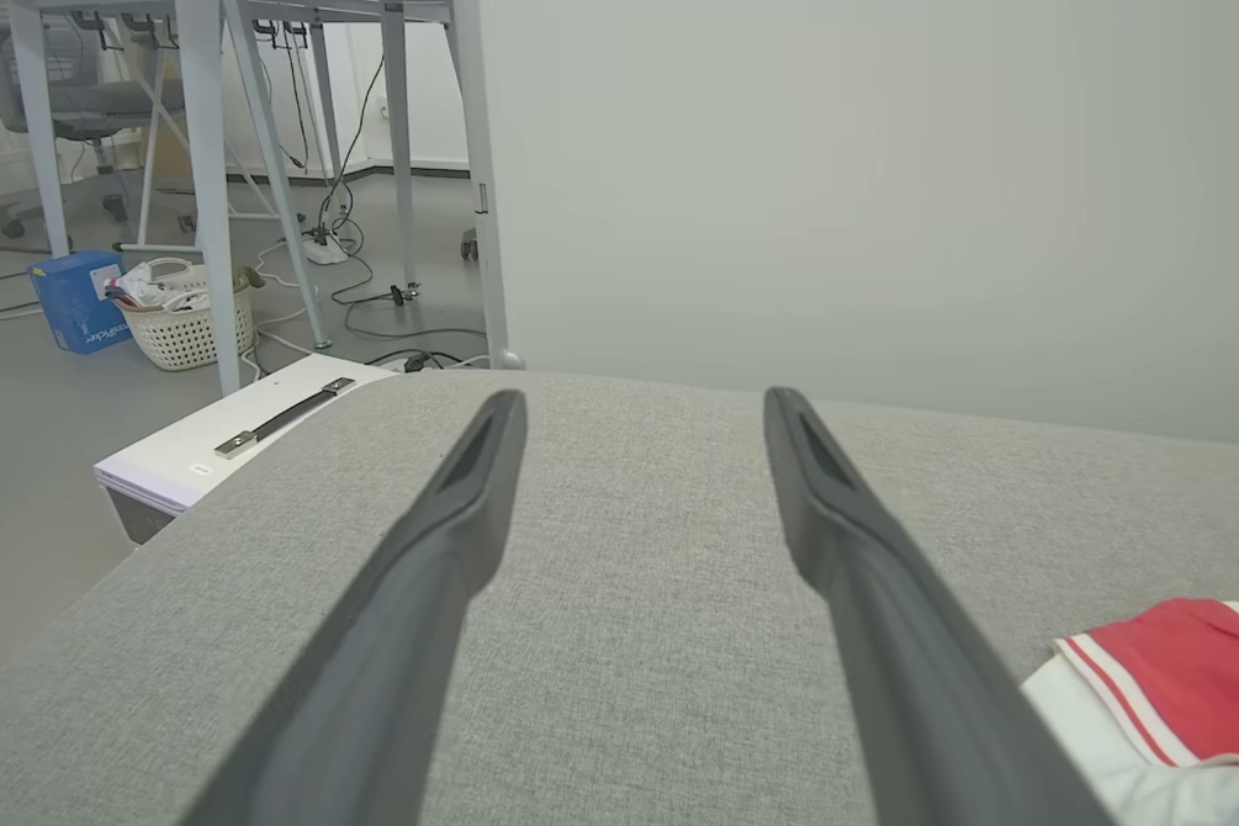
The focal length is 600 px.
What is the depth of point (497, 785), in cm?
20.4
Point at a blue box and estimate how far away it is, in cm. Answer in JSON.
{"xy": [69, 279], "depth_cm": 123.5}
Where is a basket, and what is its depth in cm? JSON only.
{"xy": [173, 334], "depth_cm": 119.6}
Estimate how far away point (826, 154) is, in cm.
57.1
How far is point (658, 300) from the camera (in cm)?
68.7
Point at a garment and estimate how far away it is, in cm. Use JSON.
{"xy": [1226, 707], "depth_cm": 20.8}
